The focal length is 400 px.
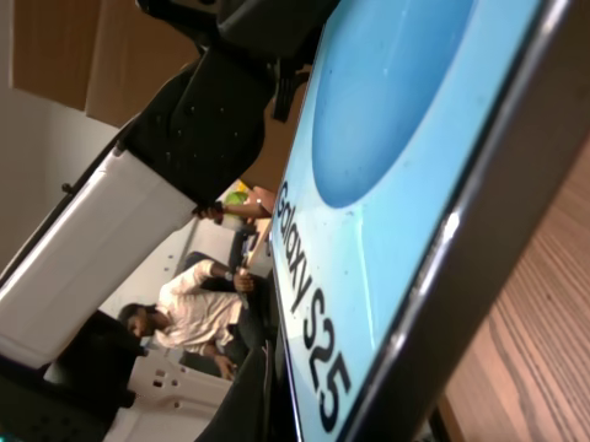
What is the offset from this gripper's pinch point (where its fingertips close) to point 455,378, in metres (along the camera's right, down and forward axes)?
(0.194, 0.155, 0.384)

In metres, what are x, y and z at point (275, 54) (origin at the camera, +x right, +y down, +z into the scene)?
(-0.005, -0.043, 0.102)

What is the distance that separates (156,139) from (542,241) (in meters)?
0.410

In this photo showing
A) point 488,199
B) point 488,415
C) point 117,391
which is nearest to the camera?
point 488,199

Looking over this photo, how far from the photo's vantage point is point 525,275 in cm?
43.3

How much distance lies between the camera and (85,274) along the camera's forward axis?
0.243 m

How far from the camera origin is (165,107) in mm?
196

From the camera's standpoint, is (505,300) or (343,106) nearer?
(343,106)

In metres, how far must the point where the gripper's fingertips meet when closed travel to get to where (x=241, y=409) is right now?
0.032

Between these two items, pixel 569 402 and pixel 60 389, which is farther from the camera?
pixel 569 402

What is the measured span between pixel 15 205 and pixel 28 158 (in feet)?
1.236

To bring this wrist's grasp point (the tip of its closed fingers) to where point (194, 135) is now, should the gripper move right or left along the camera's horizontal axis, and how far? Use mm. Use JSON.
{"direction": "left", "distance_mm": 49}

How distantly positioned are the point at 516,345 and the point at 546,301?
2.19 inches

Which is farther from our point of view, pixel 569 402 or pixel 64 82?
pixel 64 82

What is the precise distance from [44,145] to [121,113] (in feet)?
7.955

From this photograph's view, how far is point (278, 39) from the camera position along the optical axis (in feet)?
0.310

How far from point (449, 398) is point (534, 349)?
128 mm

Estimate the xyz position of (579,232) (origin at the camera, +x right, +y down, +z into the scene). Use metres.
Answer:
(0.279, 0.011, 0.392)

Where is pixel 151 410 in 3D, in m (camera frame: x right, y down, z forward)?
(-0.115, 0.152, 0.317)

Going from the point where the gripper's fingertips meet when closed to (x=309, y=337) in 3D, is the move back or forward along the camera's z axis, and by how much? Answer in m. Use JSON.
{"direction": "back", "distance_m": 0.041}

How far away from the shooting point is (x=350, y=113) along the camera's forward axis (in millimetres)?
58

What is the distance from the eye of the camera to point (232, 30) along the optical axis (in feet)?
0.303

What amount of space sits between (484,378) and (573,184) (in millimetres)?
228

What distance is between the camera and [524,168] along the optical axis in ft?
0.090

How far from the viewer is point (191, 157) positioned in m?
0.208

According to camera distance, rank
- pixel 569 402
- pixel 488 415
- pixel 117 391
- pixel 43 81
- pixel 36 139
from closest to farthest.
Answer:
pixel 117 391 < pixel 569 402 < pixel 488 415 < pixel 43 81 < pixel 36 139

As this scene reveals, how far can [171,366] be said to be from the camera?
34.9 centimetres
